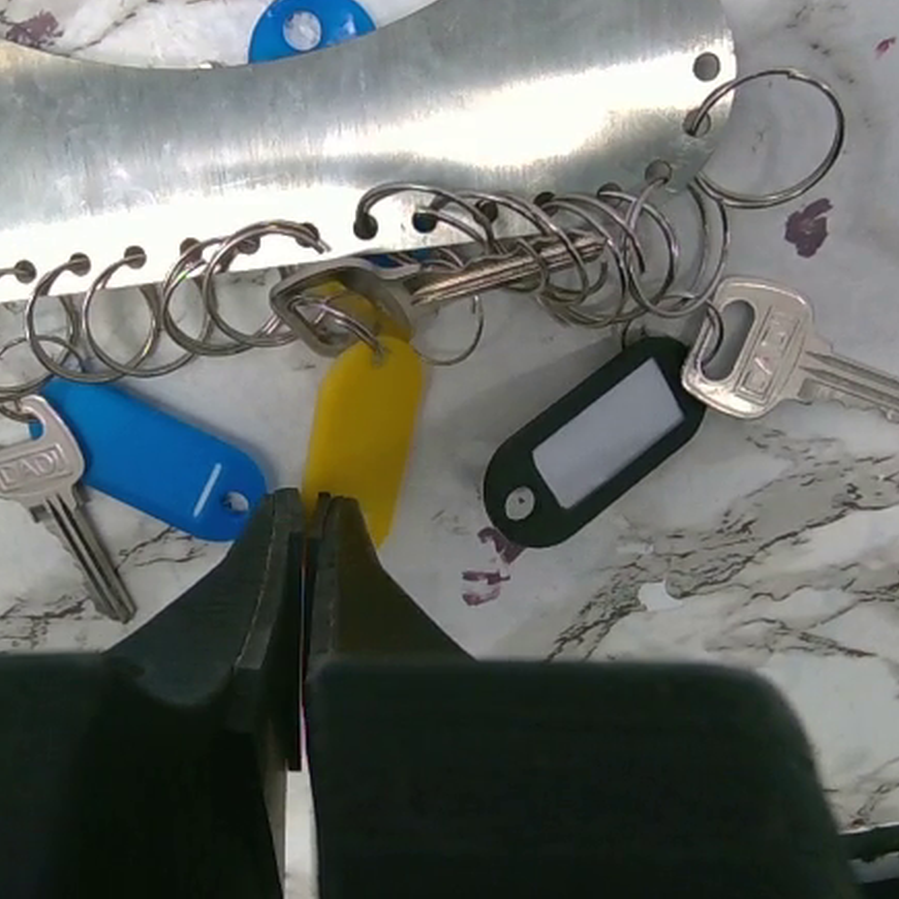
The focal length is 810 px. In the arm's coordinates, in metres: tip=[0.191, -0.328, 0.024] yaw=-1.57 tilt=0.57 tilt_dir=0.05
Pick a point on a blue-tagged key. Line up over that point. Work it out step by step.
Blue-tagged key: at (158, 463)
Where the gripper would land: (317, 489)
Error right in the picture ~ -0.031 m
Error up in the picture ~ 0.007 m
Picture right, in the arm's axes = (cos(yaw), sin(yaw)) = (cos(-1.57), sin(-1.57)) = (0.001, -1.000)
Picture up, in the arm's axes = (-sin(yaw), cos(yaw)) = (1.000, 0.001)
Move = error right * picture right + error up * picture up = -0.031 * (0.001, -1.000) + 0.007 * (1.000, 0.001) = (0.007, 0.031) m
Goal = tip + move = (0.191, -0.328) + (0.007, 0.031) = (0.198, -0.297) m
Distance to move = sqrt(0.007**2 + 0.031**2) = 0.032 m
Already lined up (within 0.02 m)? 0.032 >= 0.02, so no
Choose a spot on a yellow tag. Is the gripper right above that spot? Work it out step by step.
Yellow tag: at (368, 404)
Where the gripper would land: (317, 489)
Error right in the picture ~ 0.010 m
Error up in the picture ~ 0.021 m
Picture right, in the arm's axes = (cos(yaw), sin(yaw)) = (cos(-1.57), sin(-1.57)) = (0.001, -1.000)
Picture up, in the arm's axes = (-sin(yaw), cos(yaw)) = (1.000, 0.001)
Move = error right * picture right + error up * picture up = 0.010 * (0.001, -1.000) + 0.021 * (1.000, 0.001) = (0.021, -0.010) m
Goal = tip + move = (0.191, -0.328) + (0.021, -0.010) = (0.212, -0.338) m
Distance to move = sqrt(0.021**2 + (-0.010)**2) = 0.023 m
Lined up (within 0.02 m)? 0.023 >= 0.02, so no
